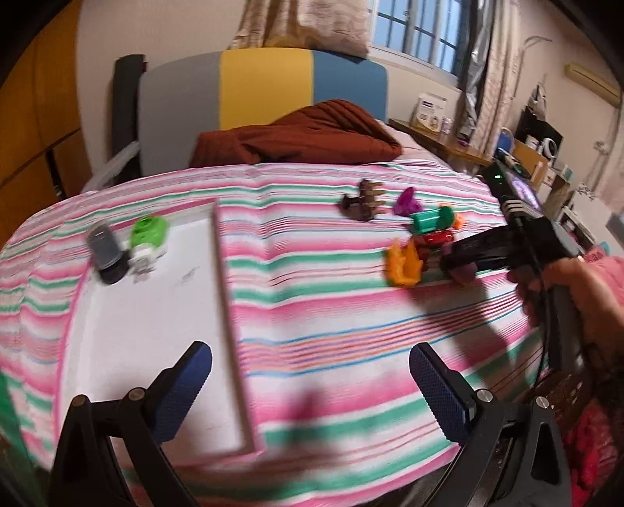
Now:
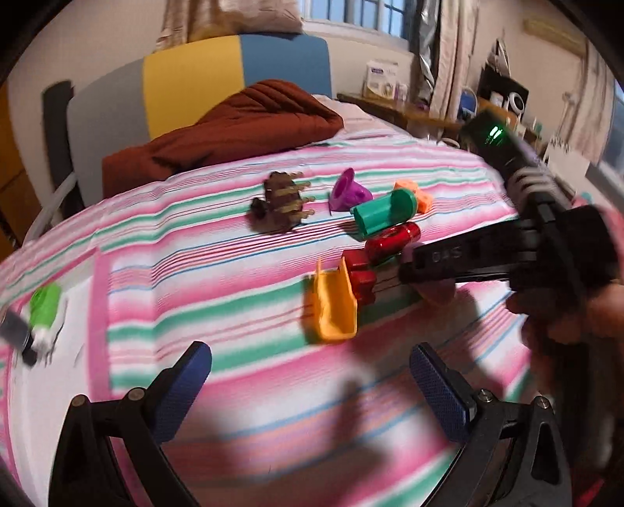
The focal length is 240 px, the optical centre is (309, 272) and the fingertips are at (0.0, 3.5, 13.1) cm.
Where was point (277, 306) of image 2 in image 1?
[365, 262]
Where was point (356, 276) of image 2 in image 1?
[420, 250]
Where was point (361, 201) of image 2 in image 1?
[417, 211]
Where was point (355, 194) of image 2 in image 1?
[413, 206]
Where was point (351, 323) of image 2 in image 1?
[416, 275]
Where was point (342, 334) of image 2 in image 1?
[410, 281]
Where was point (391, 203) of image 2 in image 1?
[438, 215]
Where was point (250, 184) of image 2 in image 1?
[336, 184]
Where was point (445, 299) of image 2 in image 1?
[468, 280]
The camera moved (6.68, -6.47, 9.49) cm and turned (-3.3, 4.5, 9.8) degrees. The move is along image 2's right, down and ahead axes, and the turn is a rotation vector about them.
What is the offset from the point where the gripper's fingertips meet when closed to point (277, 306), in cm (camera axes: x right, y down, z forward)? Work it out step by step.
In image 1: (365, 262)
Lens distortion: small
Corrected for the turn = (365, 262) rotated by (3.3, -4.5, -9.8) degrees = (342, 241)
Parallax in x = 342 - 277 = 65 px
Pixels from centre = 342 - 309 = 33 px
Depth = (focal length * move right - pixels from centre * move ahead) / parallax = (240 * 6.68 - 33 * 9.49) / 65 = (1603.2 - 313.17) / 65 = 1290.03 / 65 = 19.8 cm
Right of the camera = (x - centre x) * depth / focal length = (277 - 309) * 19.8 / 240 = -2.6 cm
Down from the camera = (y - centre y) * depth / focal length = (306 - 272) * 19.8 / 240 = 2.8 cm
Offset = (right, down, depth) - fingertips = (-2.6, 2.8, 19.8) - (0.0, 3.5, 13.1) = (-2.6, -0.7, 6.7) cm
Would the fingertips close on that exact spot? no
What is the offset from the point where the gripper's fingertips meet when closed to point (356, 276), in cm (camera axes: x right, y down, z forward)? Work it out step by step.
In image 1: (420, 250)
Lens distortion: too large to triangulate
Depth ~ 17.8 cm
Right of the camera = (x - centre x) * depth / focal length = (356 - 309) * 17.8 / 240 = 3.5 cm
Down from the camera = (y - centre y) * depth / focal length = (276 - 272) * 17.8 / 240 = 0.3 cm
Offset = (right, down, depth) - fingertips = (3.5, 0.3, 17.8) - (0.0, 3.5, 13.1) = (3.5, -3.2, 4.7) cm
Would the fingertips close on that exact spot? no
